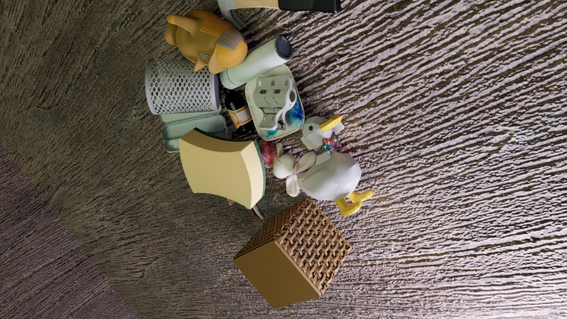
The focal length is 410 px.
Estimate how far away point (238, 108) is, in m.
1.17
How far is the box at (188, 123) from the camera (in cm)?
127.1
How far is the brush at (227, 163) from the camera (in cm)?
119.3
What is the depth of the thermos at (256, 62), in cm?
108.0
